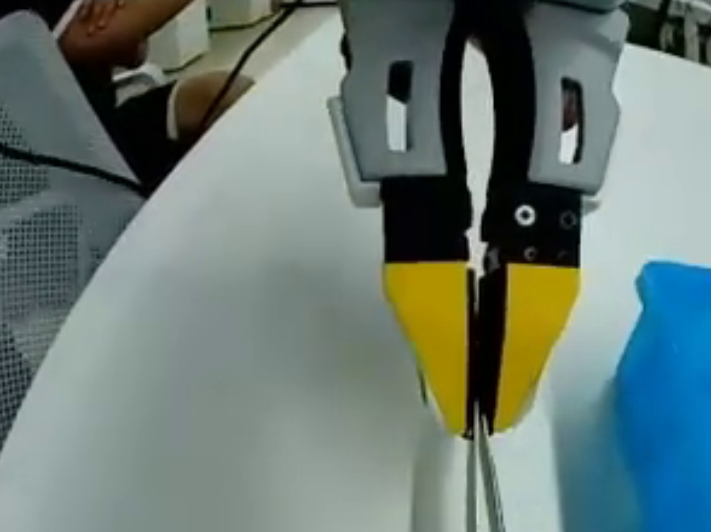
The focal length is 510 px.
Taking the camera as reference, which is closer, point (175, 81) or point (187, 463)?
point (187, 463)

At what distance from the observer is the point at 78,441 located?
174 mm

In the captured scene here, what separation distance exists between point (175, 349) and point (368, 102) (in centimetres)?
13.1

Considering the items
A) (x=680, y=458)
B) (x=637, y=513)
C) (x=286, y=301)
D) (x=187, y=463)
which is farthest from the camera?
(x=286, y=301)

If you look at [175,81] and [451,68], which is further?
[175,81]

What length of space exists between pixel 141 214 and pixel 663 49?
2.273 meters

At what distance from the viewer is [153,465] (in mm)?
163

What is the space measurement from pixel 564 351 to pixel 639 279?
2.01 inches

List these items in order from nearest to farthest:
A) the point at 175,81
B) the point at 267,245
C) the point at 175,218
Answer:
the point at 267,245
the point at 175,218
the point at 175,81

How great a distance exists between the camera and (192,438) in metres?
0.171

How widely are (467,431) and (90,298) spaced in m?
0.202

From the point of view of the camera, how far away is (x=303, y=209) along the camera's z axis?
0.278 meters

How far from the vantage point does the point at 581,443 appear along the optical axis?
0.515ft

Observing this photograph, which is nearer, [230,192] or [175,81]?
[230,192]

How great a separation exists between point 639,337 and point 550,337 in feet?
0.179

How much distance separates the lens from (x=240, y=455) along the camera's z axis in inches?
6.49

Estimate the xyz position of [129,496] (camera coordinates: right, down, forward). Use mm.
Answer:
(-84, 72, 155)

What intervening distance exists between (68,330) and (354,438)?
156 mm

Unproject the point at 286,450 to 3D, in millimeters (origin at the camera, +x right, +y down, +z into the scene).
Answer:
(-25, 60, 165)

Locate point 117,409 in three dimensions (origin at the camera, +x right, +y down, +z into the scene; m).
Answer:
(-0.098, 0.049, 0.184)

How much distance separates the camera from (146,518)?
14.8 cm

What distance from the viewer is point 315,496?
0.151 meters

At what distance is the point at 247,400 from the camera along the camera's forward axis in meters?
0.183
